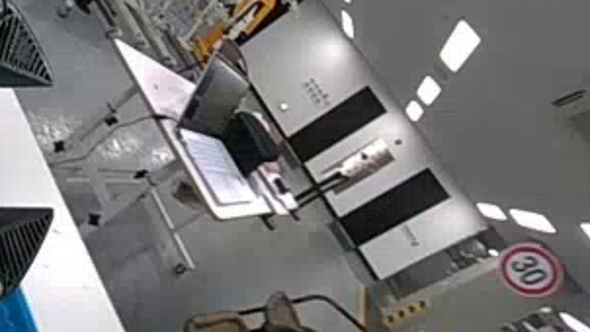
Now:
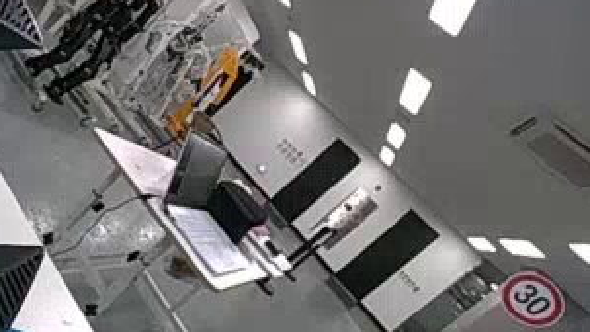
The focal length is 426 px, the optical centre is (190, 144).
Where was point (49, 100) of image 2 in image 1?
[76, 6]
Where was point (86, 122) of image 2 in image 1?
[112, 34]
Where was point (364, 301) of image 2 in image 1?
[361, 248]
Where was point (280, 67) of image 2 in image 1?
[320, 2]
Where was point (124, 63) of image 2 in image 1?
out of view
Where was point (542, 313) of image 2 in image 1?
[535, 284]
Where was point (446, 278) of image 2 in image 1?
[447, 238]
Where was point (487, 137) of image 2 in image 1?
[526, 105]
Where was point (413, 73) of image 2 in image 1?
[462, 26]
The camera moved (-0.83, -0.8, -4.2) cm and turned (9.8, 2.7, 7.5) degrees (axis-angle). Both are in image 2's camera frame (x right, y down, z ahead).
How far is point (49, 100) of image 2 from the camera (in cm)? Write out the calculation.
Same point in image 1: (76, 6)
Lens distortion: small
Corrected for the turn = (76, 6) rotated by (-9.8, -2.7, -7.5) degrees = (47, 98)
Shift in x = 47 - 49 = -2 px, too small to triangulate
Depth by eye ~ 348.3 cm
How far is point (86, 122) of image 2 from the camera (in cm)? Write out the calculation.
Same point in image 1: (112, 34)
Lens distortion: small
Corrected for the turn = (112, 34) rotated by (-9.8, -2.7, -7.5) degrees = (85, 120)
Shift in y = 120 - 122 = -2 px, too small to triangulate
Depth by eye ~ 360.7 cm
